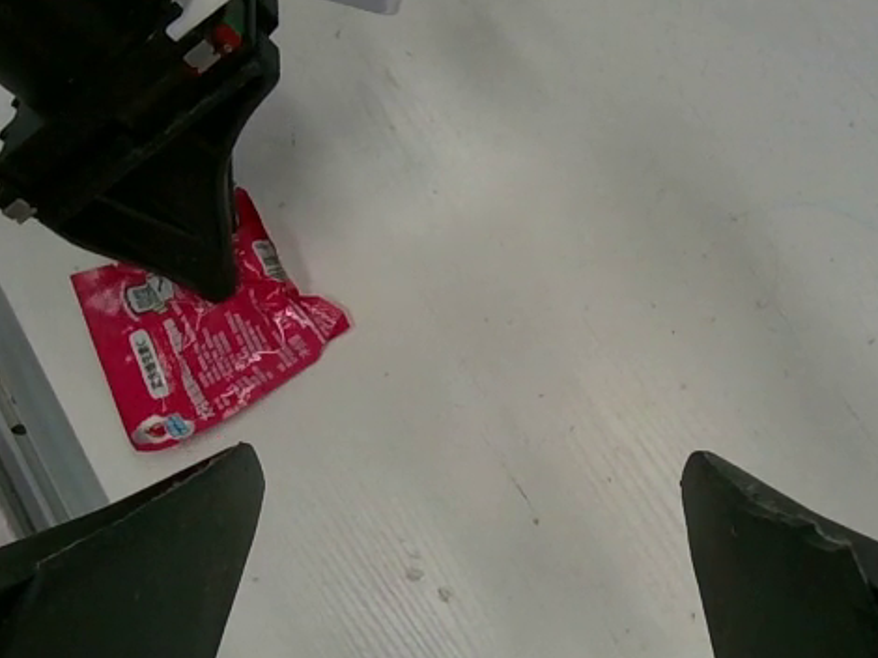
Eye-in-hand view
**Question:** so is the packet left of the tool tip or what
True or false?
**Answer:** True.

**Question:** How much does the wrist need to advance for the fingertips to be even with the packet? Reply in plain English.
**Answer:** 134 mm.

